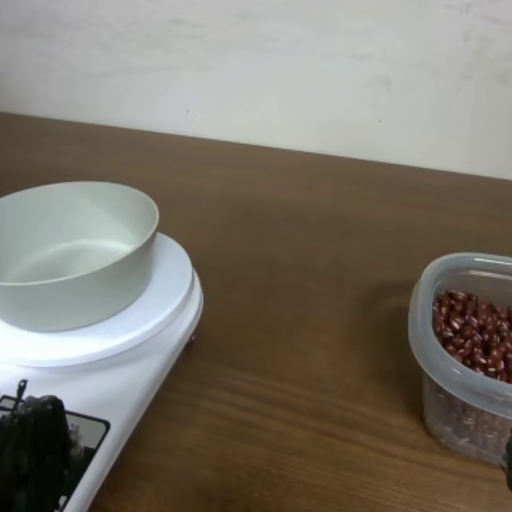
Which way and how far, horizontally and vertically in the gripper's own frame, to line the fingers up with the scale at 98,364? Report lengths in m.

left 0.117 meters / down 0.100 meters

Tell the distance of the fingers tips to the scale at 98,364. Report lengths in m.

~0.212 meters

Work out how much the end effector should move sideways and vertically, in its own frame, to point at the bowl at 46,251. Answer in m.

left 0.181 meters / down 0.063 meters

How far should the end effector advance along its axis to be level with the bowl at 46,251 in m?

~0.228 meters

